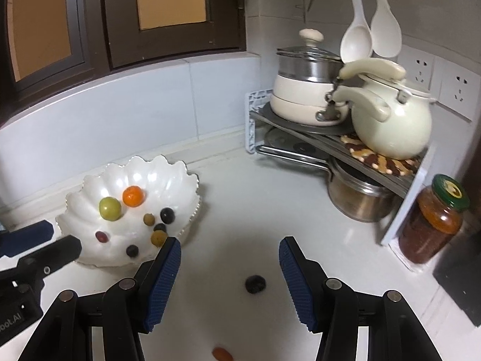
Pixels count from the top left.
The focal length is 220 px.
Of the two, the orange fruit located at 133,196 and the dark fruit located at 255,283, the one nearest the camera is the dark fruit.
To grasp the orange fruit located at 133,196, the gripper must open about 0.045 metres.
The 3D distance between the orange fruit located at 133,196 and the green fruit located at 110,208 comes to 0.057 metres.
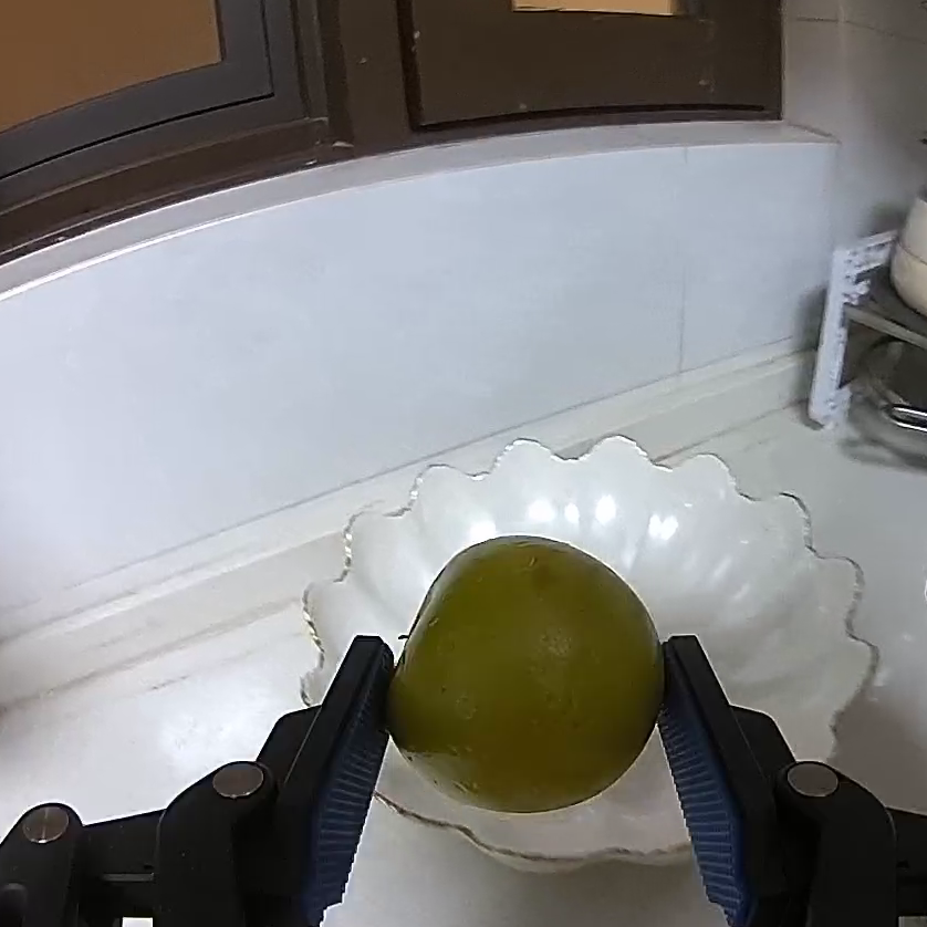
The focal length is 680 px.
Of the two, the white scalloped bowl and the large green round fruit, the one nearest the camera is the large green round fruit.
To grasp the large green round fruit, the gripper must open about 0.040 metres.
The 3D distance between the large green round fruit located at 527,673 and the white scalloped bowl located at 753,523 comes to 0.328 metres.
